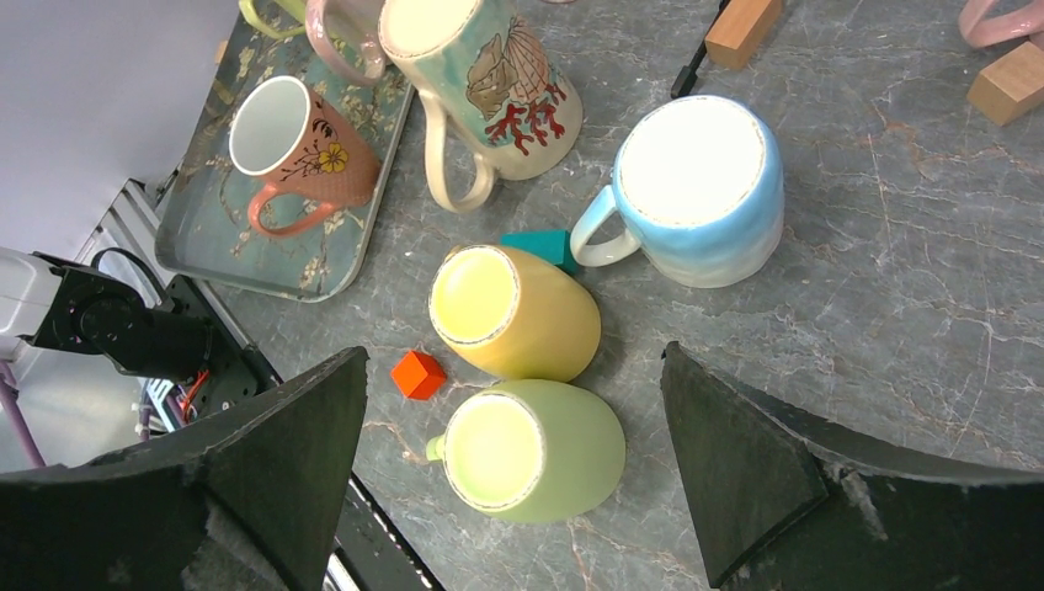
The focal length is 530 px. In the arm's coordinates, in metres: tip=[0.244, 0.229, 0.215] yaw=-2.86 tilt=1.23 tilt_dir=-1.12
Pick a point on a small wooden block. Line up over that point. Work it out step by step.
Small wooden block: at (419, 376)
Where the gripper would land: (658, 415)
Gap right in the picture ≈ -0.163 m
Gap up in the picture ≈ 0.033 m
Picture right, in the arm's axes = (cos(yaw), sin(yaw)) = (cos(-2.86), sin(-2.86)) = (-0.961, -0.278)
Picture up, in the arm's axes = (-sin(yaw), cos(yaw)) = (0.278, -0.961)
Move = gap right * picture right + gap up * picture up = -0.163 * (-0.961, -0.278) + 0.033 * (0.278, -0.961) = (0.166, 0.014) m
Goal = tip + move = (0.244, 0.229) + (0.166, 0.014) = (0.410, 0.243) m
Length of the move = sqrt(0.166^2 + 0.014^2) = 0.167 m
Lined up to begin with (within 0.02 m)? 0.167 >= 0.02, so no
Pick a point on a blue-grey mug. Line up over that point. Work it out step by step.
Blue-grey mug: at (693, 191)
Where the gripper would land: (658, 415)
Gap right in the picture ≈ 0.042 m
Gap up in the picture ≈ 0.099 m
Picture right, in the arm's axes = (cos(yaw), sin(yaw)) = (cos(-2.86), sin(-2.86)) = (-0.961, -0.278)
Picture up, in the arm's axes = (-sin(yaw), cos(yaw)) = (0.278, -0.961)
Move = gap right * picture right + gap up * picture up = 0.042 * (-0.961, -0.278) + 0.099 * (0.278, -0.961) = (-0.013, -0.107) m
Goal = tip + move = (0.244, 0.229) + (-0.013, -0.107) = (0.231, 0.122) m
Length of the move = sqrt((-0.013)^2 + (-0.107)^2) = 0.108 m
Lined up to begin with (within 0.02 m)? 0.108 >= 0.02, so no
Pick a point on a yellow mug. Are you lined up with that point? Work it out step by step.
Yellow mug: at (512, 310)
Where the gripper would land: (658, 415)
Gap right in the picture ≈ -0.051 m
Gap up in the picture ≈ 0.047 m
Picture right, in the arm's axes = (cos(yaw), sin(yaw)) = (cos(-2.86), sin(-2.86)) = (-0.961, -0.278)
Picture up, in the arm's axes = (-sin(yaw), cos(yaw)) = (0.278, -0.961)
Move = gap right * picture right + gap up * picture up = -0.051 * (-0.961, -0.278) + 0.047 * (0.278, -0.961) = (0.062, -0.031) m
Goal = tip + move = (0.244, 0.229) + (0.062, -0.031) = (0.306, 0.198) m
Length of the move = sqrt(0.062^2 + (-0.031)^2) = 0.069 m
Lined up (within 0.02 m)? 0.069 >= 0.02, so no
